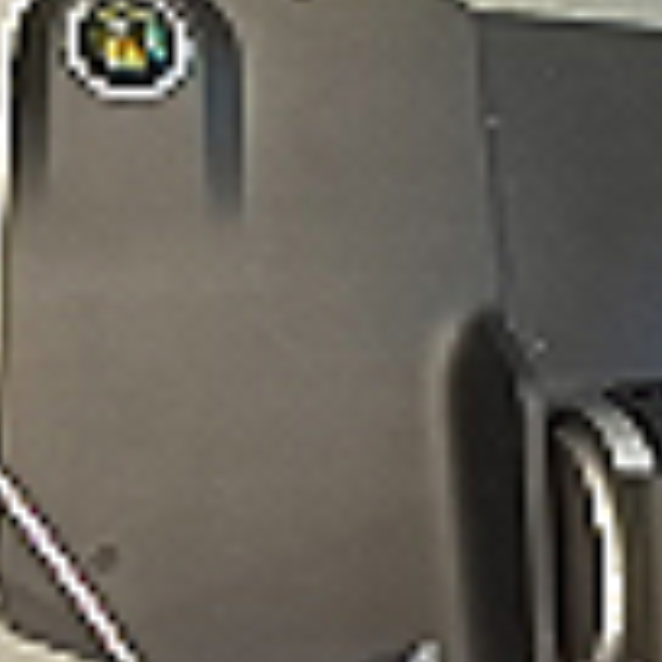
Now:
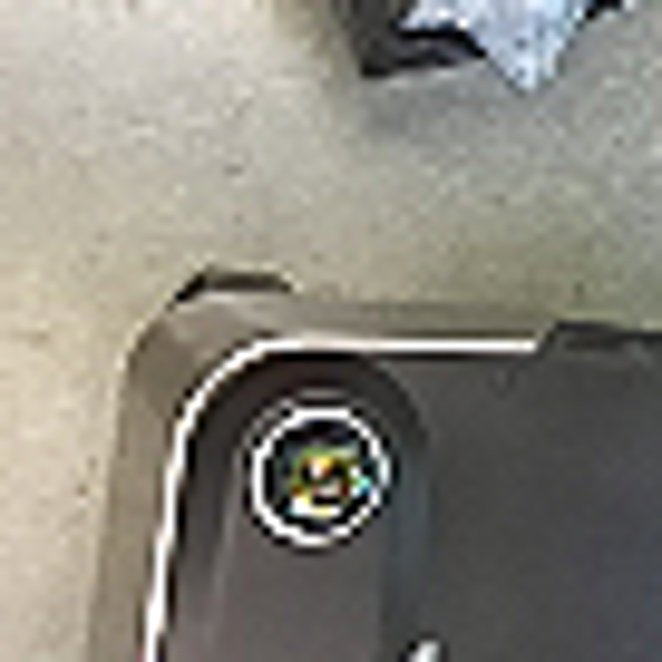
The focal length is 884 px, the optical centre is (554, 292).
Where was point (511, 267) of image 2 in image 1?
hidden
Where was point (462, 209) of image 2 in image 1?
hidden
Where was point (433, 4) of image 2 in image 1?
out of view
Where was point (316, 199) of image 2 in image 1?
hidden
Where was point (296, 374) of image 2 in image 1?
out of view
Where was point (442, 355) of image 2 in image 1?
out of view
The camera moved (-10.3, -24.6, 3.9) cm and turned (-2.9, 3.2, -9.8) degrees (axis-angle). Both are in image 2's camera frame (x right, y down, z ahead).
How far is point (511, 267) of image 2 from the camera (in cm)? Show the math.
Match in image 1: hidden, so can't triangulate
Depth by eye ≈ 70.0 cm
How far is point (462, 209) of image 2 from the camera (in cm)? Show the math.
Match in image 1: hidden, so can't triangulate
Depth by eye ≈ 68.3 cm
